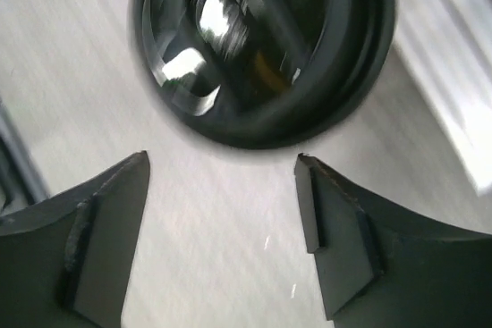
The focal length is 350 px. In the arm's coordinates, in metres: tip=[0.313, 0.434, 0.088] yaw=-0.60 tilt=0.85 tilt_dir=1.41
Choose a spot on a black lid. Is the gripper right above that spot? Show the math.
Black lid: pixel (265, 12)
Where the gripper would land: (273, 139)
Error right in the picture ≈ 0.032 m (measured parallel to the ground, though from here the point appears left of the landing spot)
Error up in the picture ≈ 0.054 m
Picture right, in the arm's axes = (cos(yaw), sin(yaw)) = (cos(-0.60), sin(-0.60)) = (0.825, -0.565)
Picture up, in the arm's axes = (-sin(yaw), cos(yaw)) = (0.565, 0.825)
Move = error right * picture right + error up * picture up = 0.032 * (0.825, -0.565) + 0.054 * (0.565, 0.825) = (0.057, 0.026) m
Goal = tip + move = (0.313, 0.434) + (0.057, 0.026) = (0.370, 0.460) m
Length of the move = sqrt(0.057^2 + 0.026^2) = 0.063 m
Lined up (within 0.02 m)? 0.063 >= 0.02, so no
